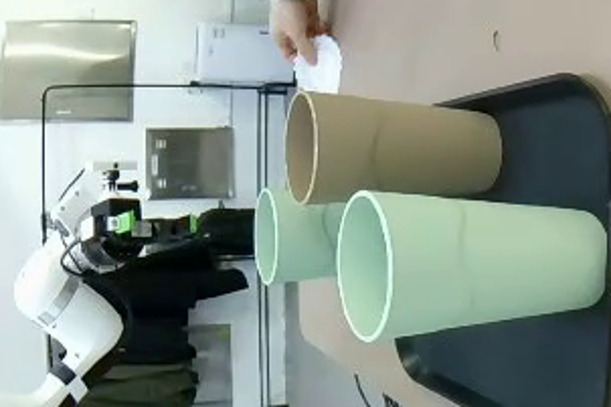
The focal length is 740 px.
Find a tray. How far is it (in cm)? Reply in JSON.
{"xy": [535, 377], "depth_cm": 54.4}
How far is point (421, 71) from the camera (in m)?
0.70
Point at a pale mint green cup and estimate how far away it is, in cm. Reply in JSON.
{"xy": [421, 262], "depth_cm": 39.1}
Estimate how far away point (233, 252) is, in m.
4.10
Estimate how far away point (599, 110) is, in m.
0.44
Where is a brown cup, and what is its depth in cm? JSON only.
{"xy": [351, 144], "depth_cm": 50.8}
